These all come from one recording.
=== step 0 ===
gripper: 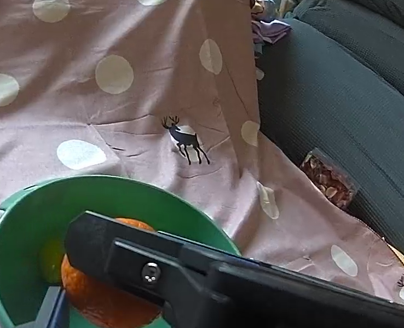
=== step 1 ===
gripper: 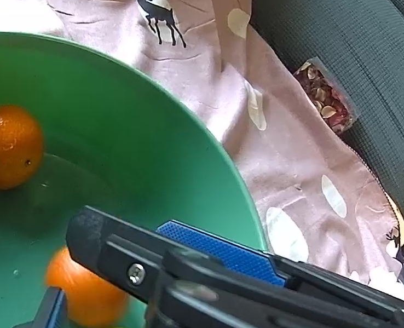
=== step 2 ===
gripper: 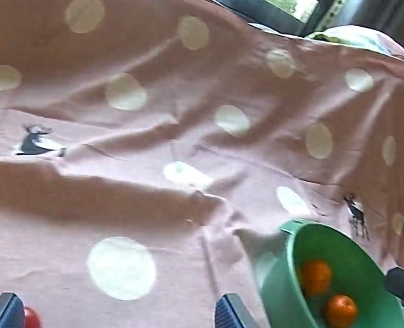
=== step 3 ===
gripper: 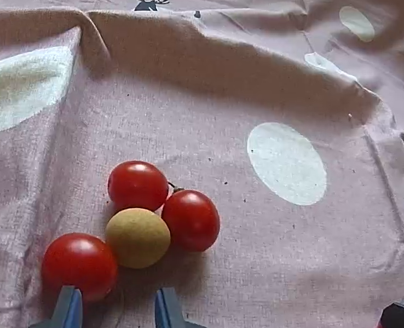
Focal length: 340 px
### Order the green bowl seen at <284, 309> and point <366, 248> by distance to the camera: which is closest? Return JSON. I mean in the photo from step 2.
{"value": "green bowl seen at <284, 309>"}

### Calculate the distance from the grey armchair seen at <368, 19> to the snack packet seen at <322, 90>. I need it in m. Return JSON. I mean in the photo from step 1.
{"value_m": 0.23}

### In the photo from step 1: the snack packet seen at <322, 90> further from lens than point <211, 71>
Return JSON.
{"value": true}

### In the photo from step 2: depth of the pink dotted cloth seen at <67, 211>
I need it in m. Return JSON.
{"value_m": 0.31}

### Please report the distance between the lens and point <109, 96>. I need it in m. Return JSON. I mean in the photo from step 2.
{"value_m": 0.49}

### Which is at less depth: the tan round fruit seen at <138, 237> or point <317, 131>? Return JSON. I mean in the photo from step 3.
{"value": "tan round fruit seen at <138, 237>"}

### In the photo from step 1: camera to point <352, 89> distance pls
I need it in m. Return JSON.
{"value_m": 0.54}

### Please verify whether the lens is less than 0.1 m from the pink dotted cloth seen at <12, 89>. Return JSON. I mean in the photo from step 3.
{"value": false}

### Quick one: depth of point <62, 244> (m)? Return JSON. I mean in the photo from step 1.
{"value_m": 0.17}

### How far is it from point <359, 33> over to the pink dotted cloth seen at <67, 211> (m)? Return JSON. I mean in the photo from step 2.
{"value_m": 0.88}

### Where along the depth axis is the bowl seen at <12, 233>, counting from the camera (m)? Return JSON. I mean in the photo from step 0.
{"value_m": 0.22}

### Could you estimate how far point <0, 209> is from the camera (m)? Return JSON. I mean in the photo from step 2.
{"value_m": 0.27}

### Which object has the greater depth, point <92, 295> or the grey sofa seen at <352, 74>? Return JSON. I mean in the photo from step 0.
{"value": "grey sofa seen at <352, 74>"}

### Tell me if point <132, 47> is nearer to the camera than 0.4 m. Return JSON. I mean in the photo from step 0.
{"value": false}

